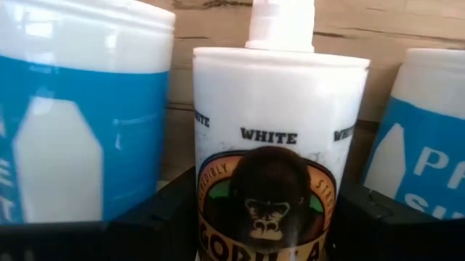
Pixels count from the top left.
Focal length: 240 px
[request] The distance from the gripper fingertips to the white sealant tube is what?
[A] 2.2 inches [B] 1.2 inches
[reply] A
